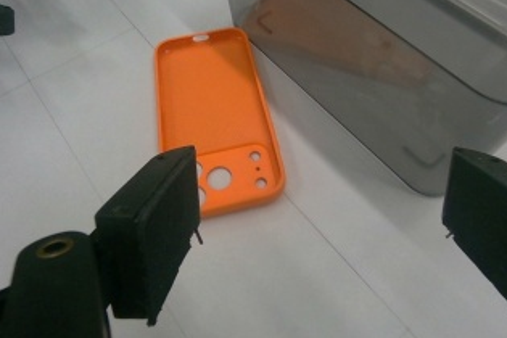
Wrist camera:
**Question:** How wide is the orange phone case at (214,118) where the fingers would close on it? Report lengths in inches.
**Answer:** About 3.0in.

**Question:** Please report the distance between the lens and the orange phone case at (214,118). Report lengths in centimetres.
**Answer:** About 25.0cm.

